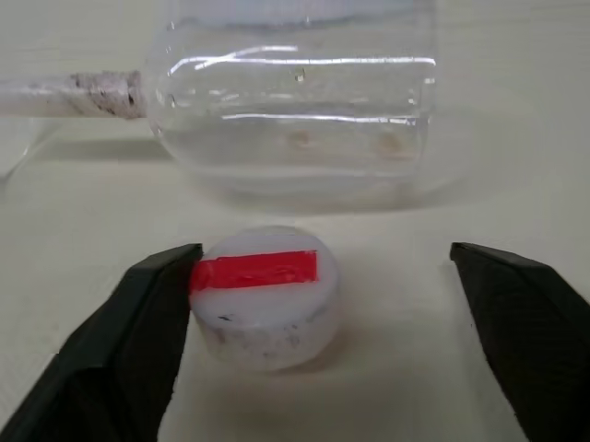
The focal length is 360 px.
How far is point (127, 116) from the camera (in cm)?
12.9
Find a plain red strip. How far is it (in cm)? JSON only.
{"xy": [286, 267], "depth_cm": 8.3}
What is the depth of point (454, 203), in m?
0.127
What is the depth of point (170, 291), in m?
0.075
